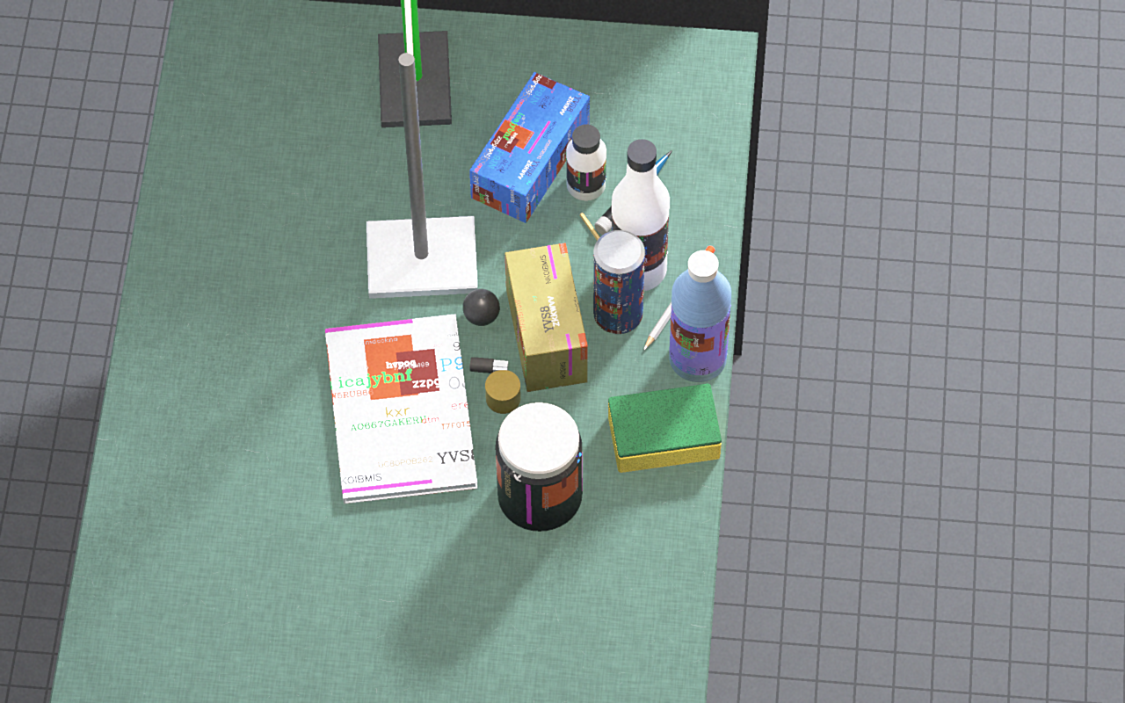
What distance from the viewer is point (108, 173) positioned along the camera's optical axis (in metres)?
4.983

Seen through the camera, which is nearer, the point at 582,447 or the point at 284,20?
the point at 582,447

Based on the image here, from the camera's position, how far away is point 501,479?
3.597m

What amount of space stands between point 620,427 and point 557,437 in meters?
0.125

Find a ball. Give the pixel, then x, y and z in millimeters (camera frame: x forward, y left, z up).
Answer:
(481, 307), at (3747, 86, 47)

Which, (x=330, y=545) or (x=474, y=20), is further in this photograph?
(x=474, y=20)

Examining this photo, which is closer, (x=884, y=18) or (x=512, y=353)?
(x=512, y=353)

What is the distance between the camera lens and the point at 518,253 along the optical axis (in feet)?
12.241

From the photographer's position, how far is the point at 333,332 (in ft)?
12.338

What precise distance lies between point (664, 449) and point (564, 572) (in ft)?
0.541

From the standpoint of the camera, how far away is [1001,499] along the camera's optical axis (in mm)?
4720

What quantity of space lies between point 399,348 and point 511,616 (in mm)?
331

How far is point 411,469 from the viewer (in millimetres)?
3679

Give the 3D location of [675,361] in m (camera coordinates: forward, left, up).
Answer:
(3.730, -0.119, -0.011)

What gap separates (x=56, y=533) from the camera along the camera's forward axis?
4.703m

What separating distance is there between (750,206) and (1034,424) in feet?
1.843

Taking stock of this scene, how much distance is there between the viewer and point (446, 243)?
3.812 meters

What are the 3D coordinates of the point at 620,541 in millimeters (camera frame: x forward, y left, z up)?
(3651, -60, -196)
